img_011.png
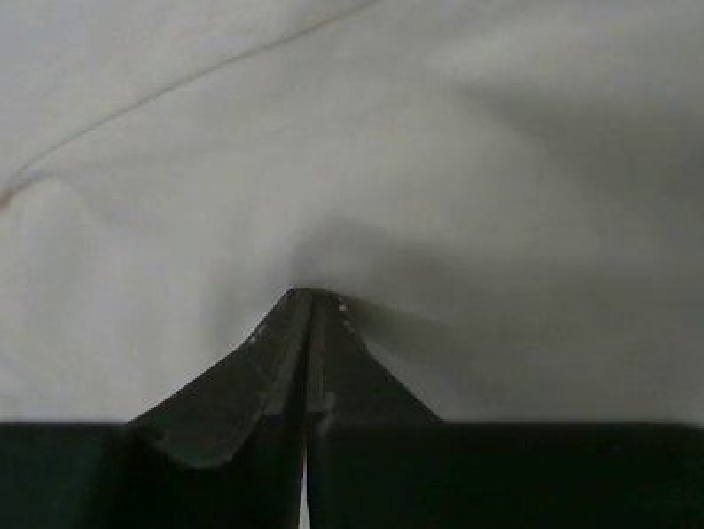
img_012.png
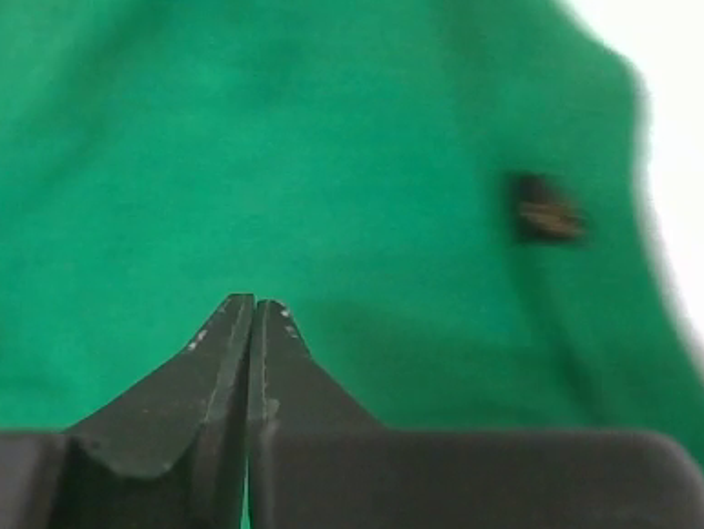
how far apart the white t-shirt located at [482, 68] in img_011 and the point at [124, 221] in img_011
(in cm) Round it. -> Roughly 9 centimeters.
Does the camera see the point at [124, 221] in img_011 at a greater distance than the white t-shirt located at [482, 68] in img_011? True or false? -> True.
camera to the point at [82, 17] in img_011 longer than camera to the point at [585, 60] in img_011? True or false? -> True.
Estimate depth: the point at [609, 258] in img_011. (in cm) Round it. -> Roughly 12 centimeters.
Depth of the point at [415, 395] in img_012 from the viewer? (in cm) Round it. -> Roughly 19 centimeters.
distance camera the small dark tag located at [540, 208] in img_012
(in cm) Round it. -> Roughly 16 centimeters.
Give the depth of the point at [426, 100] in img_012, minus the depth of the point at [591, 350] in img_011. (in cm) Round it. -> 3 centimeters.
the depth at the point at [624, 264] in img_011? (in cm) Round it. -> Roughly 12 centimeters.
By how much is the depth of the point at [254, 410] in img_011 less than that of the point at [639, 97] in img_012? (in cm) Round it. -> 7 centimeters.
